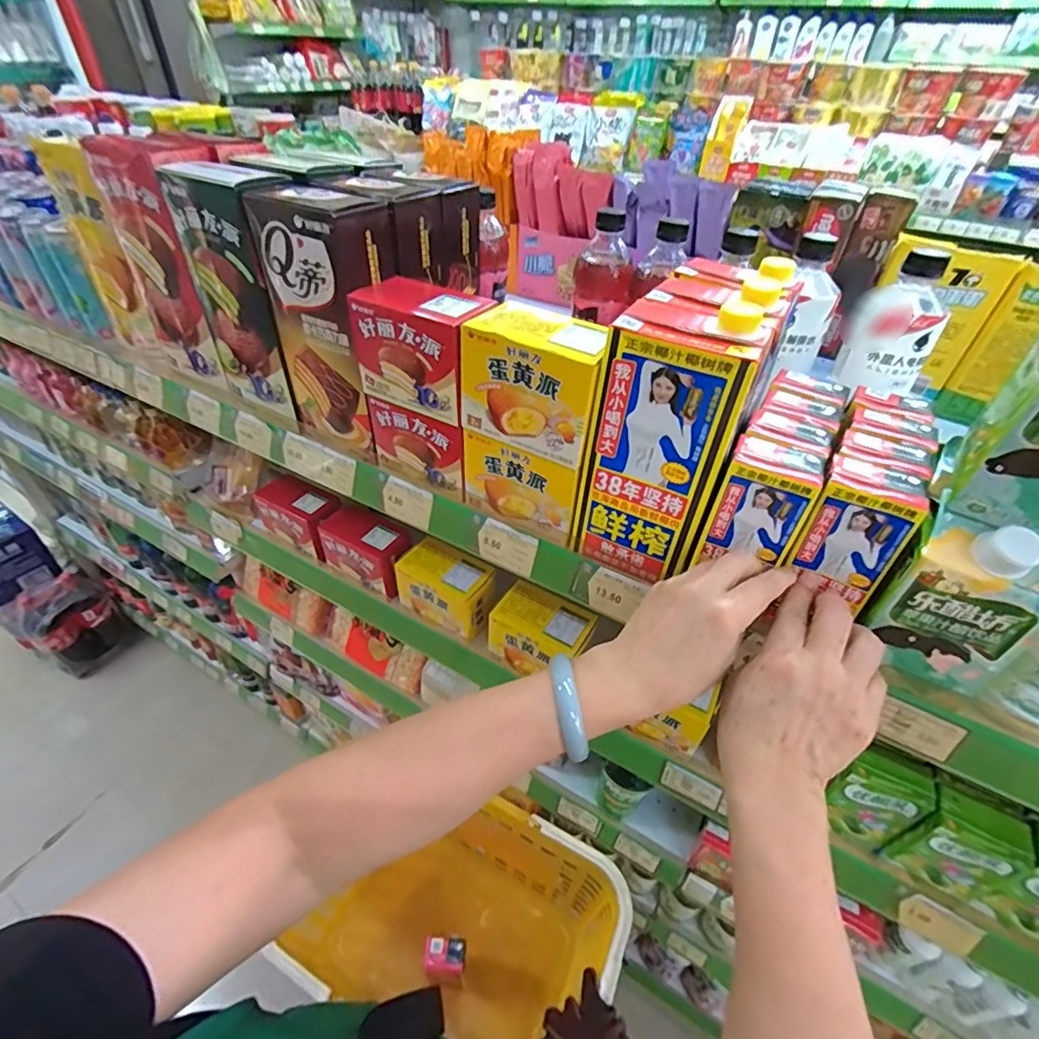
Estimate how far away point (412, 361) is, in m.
0.41
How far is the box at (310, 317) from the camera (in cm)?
49.4
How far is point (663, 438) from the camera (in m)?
0.35
